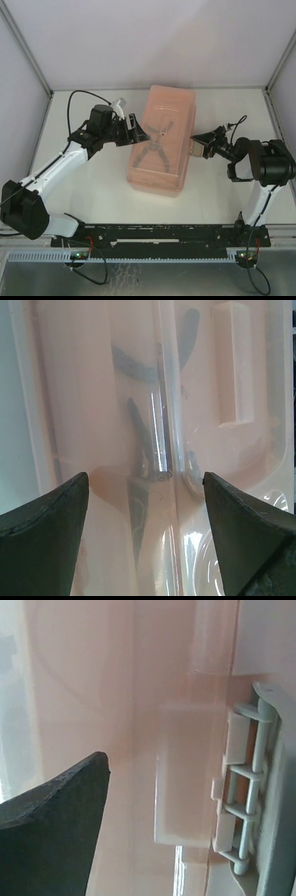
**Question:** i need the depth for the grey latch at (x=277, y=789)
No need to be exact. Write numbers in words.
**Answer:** Ten centimetres

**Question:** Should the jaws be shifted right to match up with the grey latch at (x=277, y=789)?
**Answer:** Yes

